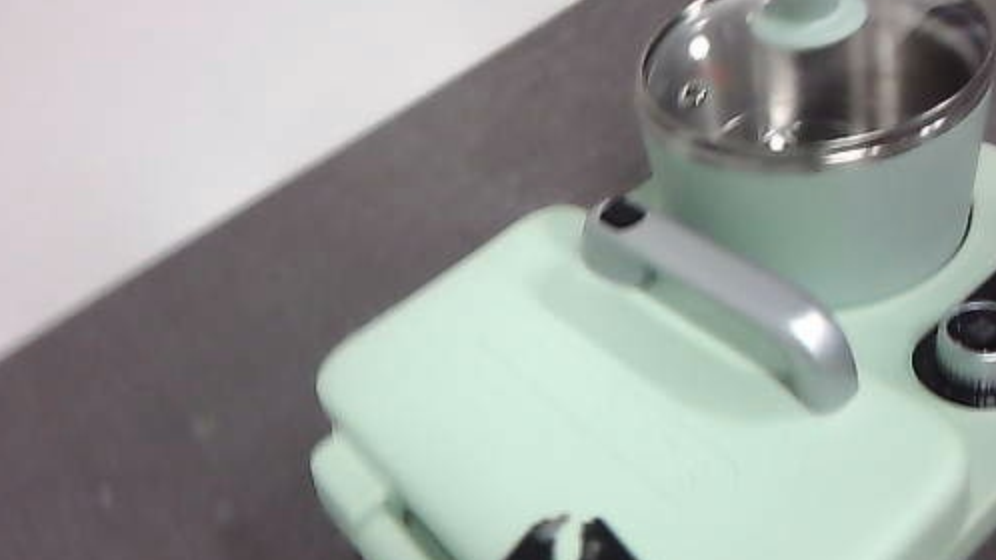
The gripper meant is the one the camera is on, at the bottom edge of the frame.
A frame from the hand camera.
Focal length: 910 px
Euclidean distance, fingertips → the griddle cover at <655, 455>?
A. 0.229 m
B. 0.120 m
A
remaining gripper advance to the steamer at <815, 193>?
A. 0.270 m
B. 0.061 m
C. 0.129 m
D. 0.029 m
A
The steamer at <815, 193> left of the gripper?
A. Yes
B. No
B
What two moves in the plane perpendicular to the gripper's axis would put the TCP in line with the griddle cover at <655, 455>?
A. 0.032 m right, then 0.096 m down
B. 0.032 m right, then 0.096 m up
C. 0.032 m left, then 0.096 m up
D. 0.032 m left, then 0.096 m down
A
